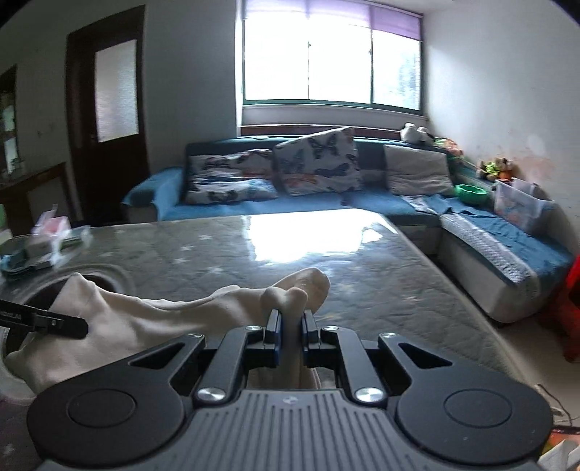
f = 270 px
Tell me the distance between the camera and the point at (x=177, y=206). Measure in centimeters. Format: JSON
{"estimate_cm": 158}
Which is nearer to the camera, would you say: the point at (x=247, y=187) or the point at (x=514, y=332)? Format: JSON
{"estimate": "point at (x=514, y=332)"}
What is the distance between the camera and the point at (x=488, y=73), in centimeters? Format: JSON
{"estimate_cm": 141}
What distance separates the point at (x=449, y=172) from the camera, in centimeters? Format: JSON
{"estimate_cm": 198}
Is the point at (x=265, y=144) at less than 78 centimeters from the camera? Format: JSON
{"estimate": false}
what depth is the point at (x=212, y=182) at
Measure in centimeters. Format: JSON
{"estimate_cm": 172}
